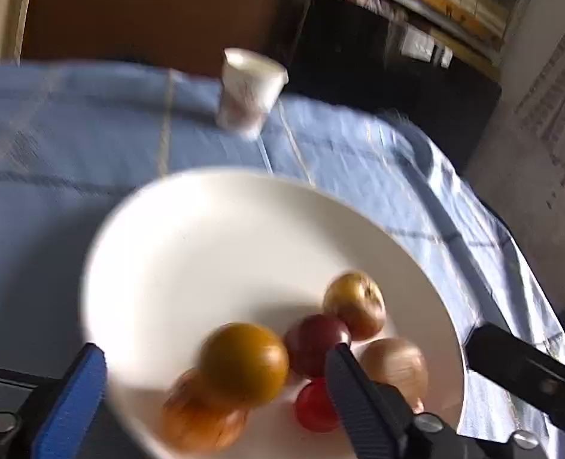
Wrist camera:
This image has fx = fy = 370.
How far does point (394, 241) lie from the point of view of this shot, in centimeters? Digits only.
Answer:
31.0
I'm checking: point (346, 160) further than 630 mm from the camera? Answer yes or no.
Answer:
no
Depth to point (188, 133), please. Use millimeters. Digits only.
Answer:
384
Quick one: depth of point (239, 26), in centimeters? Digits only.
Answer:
106.9
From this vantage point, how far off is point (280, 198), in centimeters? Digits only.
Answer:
30.6
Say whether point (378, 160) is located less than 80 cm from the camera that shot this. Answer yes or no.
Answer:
yes
